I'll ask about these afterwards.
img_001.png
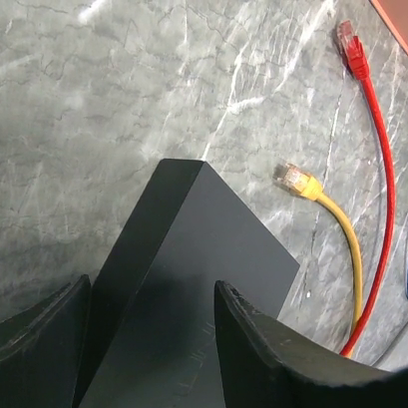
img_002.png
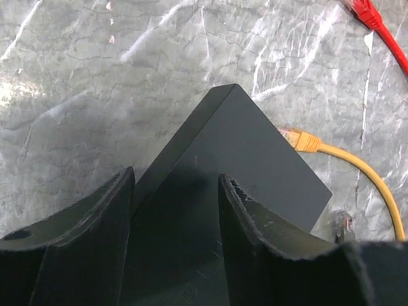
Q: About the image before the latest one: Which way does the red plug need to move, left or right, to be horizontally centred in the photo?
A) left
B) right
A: A
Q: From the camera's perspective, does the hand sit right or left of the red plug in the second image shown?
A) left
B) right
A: A
